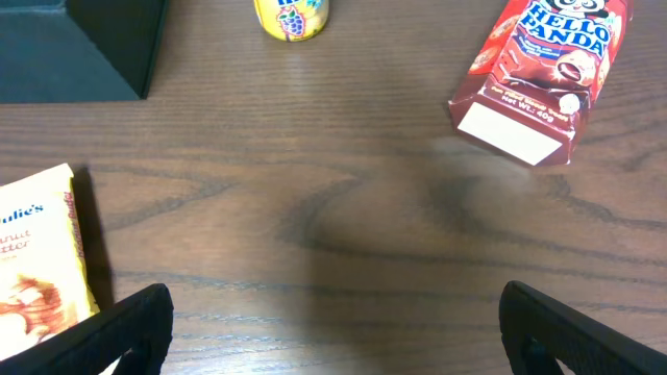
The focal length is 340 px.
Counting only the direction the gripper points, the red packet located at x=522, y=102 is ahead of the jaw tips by 12cm.
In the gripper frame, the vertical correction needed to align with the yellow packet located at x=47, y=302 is 5cm down.
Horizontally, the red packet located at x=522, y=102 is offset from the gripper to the right.
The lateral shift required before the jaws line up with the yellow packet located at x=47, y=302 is 15cm left.
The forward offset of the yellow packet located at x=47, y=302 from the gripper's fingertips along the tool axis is 6cm.
